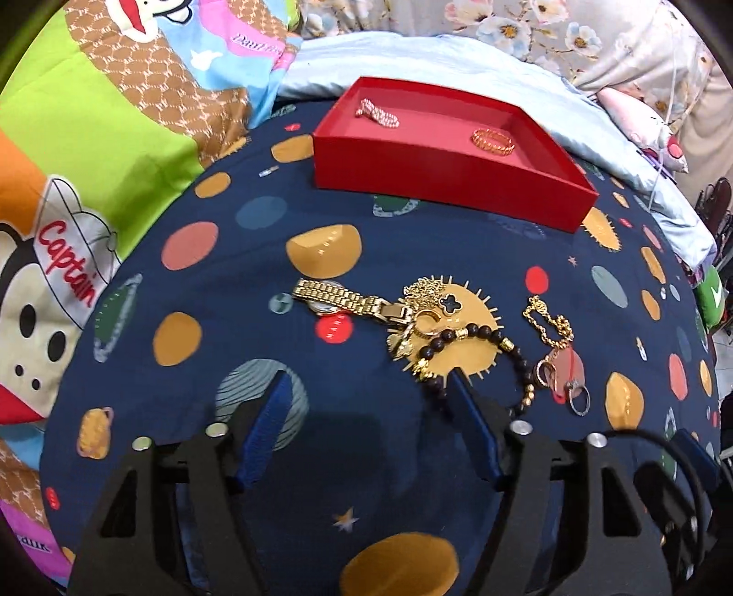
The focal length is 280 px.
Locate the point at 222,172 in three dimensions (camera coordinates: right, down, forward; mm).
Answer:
(-146, -127, 237)

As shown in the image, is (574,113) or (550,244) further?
(574,113)

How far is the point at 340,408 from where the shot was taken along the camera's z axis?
127 mm

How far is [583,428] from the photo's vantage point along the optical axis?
0.119m

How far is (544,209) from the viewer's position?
195 millimetres

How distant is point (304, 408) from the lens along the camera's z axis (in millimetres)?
126

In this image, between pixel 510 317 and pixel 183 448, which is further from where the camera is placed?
pixel 510 317

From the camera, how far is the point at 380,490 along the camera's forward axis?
0.105 metres

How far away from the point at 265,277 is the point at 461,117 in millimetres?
364

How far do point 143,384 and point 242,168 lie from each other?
8.45 inches

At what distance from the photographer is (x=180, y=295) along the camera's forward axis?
0.508ft

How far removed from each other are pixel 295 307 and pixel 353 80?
36.7 cm

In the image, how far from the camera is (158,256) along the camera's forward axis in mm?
174

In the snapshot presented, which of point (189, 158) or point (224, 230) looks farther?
point (189, 158)

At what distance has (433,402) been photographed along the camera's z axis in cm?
13.1

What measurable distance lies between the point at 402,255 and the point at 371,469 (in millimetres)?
128

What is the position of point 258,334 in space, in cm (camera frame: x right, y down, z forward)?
(-5.9, 2.0, 14.6)

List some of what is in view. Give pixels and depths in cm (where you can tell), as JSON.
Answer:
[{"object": "silver ring", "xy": [579, 401]}, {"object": "gold ring", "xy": [493, 139]}, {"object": "gold chain", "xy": [549, 321]}, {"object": "gold watch", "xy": [347, 300], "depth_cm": 15.7}, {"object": "gold clover necklace", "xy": [430, 293]}, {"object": "red tray", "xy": [439, 179], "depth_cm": 19.5}]
